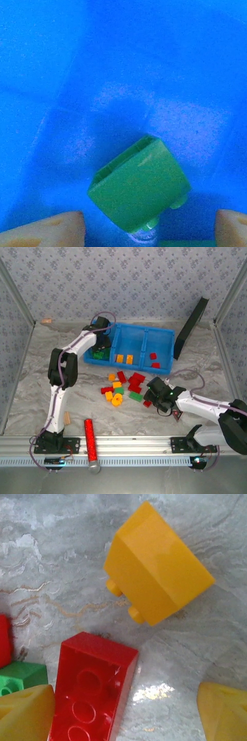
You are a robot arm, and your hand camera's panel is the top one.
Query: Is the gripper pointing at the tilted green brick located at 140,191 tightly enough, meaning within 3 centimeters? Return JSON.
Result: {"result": true}
